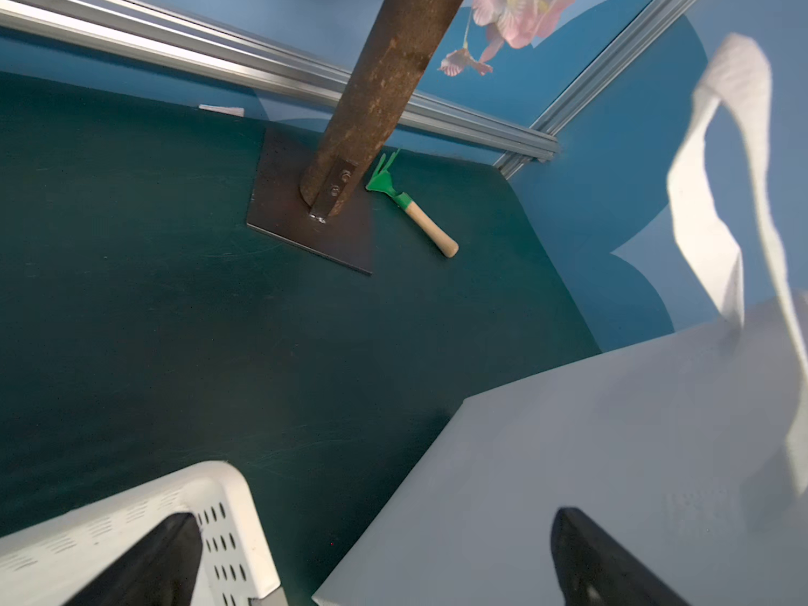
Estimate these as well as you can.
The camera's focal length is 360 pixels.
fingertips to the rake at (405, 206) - 41.7 cm
